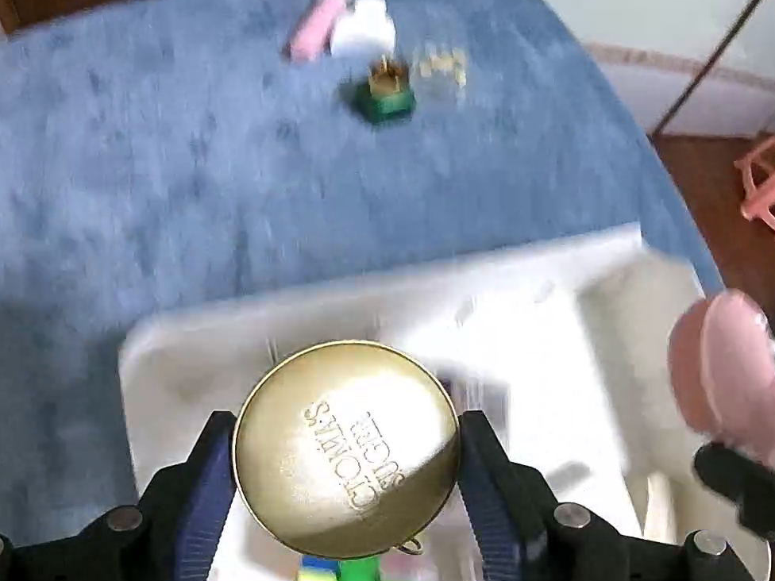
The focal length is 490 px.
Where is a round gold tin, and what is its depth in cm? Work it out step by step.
Location: (347, 463)
Edges: (233, 459), (458, 441)
Size in pixels = sqrt((458 - 233)**2 + (459 - 441)**2) = 226 px
Actual size ~ 4.8 cm
Distance from the camera = focal length * actual size / size in pixels = 490 * 4.8 / 226 = 10.4 cm
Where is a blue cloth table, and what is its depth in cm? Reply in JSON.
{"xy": [152, 181], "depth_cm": 31.9}
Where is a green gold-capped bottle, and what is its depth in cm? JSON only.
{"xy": [384, 95], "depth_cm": 32.8}
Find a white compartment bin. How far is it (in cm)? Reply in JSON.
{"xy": [184, 355], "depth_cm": 22.5}
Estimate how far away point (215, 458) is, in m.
0.095
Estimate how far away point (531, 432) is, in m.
0.274
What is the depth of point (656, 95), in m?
1.093
